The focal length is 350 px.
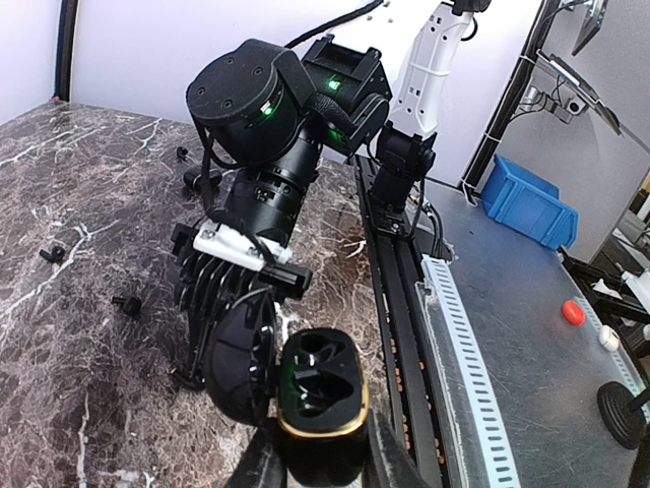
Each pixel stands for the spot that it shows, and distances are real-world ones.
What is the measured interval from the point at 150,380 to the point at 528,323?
0.475 m

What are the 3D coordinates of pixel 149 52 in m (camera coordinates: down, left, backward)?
(-0.418, 0.362, -0.617)

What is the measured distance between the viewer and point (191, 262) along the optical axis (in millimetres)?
156

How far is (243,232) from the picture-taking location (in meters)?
0.178

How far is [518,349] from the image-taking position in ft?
1.244

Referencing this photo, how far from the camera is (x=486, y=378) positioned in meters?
0.329

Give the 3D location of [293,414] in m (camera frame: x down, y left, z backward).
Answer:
(0.038, 0.005, -0.073)

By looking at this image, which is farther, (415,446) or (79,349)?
(415,446)

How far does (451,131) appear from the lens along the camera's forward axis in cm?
71.7

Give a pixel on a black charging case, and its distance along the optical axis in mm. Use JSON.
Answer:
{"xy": [323, 390], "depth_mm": 83}

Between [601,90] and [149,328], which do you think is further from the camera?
[601,90]

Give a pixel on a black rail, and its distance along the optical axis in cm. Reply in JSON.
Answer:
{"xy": [396, 306], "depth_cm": 38.6}

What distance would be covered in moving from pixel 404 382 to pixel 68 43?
92.3 centimetres

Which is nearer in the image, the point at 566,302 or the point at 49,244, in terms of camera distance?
the point at 49,244

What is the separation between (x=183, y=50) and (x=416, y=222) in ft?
1.914

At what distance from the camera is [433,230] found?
1.855 ft

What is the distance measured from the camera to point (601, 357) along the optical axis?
41.7cm

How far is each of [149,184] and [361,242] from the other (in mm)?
301

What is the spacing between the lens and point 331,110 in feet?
0.778
